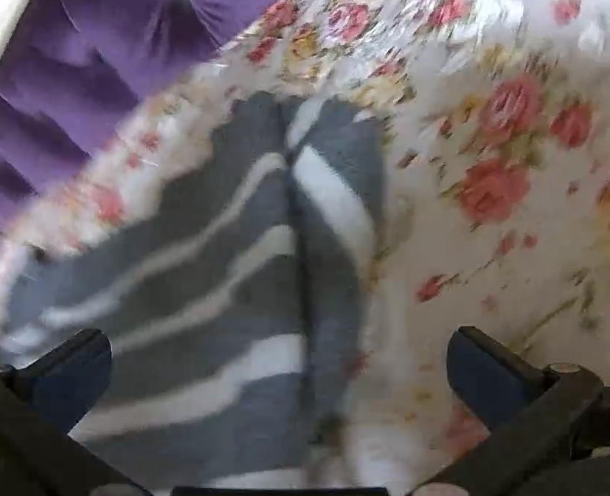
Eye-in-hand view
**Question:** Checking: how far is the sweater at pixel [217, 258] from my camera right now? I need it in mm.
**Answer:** 227 millimetres

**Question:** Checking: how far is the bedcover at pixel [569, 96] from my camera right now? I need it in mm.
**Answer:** 157 millimetres

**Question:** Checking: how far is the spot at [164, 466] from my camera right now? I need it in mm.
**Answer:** 182 millimetres

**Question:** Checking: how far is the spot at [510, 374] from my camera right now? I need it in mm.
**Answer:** 99 millimetres

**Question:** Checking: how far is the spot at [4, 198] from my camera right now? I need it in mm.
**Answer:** 553 millimetres

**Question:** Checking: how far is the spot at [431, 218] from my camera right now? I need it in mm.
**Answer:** 175 millimetres

